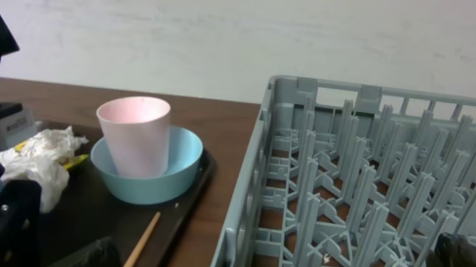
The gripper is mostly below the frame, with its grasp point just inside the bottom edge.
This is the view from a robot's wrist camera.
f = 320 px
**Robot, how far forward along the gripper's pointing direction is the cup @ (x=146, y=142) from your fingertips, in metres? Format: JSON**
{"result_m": 0.228}

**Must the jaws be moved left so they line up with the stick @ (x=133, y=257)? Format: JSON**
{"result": true}

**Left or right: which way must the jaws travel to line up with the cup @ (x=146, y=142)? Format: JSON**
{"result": "left"}

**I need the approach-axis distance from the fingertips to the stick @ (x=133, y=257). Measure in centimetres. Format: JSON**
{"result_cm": 14.0}

